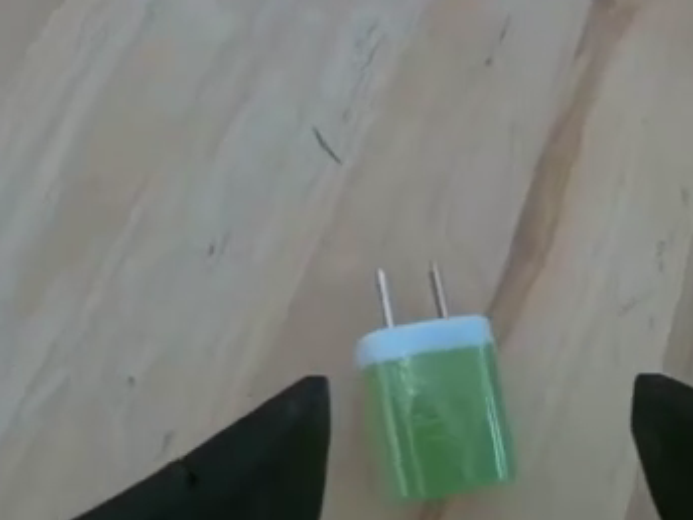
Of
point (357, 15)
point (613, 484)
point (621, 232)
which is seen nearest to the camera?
point (613, 484)

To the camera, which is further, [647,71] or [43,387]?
[647,71]

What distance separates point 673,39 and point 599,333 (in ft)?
0.33

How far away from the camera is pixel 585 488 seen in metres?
0.15

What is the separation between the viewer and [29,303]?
0.16 m

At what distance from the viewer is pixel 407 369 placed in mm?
132

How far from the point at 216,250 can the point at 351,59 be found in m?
0.07

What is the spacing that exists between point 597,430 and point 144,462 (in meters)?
0.11

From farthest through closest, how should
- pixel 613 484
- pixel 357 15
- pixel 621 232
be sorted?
pixel 357 15 > pixel 621 232 > pixel 613 484

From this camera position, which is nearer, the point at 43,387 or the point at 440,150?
the point at 43,387

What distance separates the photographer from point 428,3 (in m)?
0.19

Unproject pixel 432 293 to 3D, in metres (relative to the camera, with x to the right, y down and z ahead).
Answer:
(0.022, 0.008, 0.164)

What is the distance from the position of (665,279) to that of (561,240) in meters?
0.03

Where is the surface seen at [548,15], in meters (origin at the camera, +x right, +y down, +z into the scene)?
(0.061, -0.074, 0.194)

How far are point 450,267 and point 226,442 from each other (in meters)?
0.10

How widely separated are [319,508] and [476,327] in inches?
2.09

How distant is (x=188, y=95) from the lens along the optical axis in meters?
0.18

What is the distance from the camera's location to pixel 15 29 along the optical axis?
0.19 metres

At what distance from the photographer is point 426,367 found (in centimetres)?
13.2

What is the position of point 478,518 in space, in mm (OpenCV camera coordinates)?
(31, 60, 146)

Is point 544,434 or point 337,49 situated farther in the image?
point 337,49

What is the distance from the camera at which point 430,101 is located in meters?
0.18

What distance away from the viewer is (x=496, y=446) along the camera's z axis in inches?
5.22
